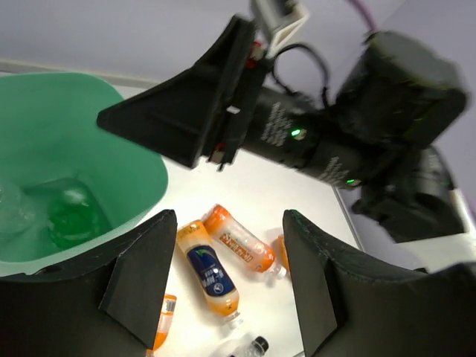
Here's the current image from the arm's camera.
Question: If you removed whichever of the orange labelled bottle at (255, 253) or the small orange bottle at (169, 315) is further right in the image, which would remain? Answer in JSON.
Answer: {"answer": "the small orange bottle"}

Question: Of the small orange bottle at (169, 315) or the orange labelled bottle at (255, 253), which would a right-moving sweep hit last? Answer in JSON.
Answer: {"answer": "the orange labelled bottle"}

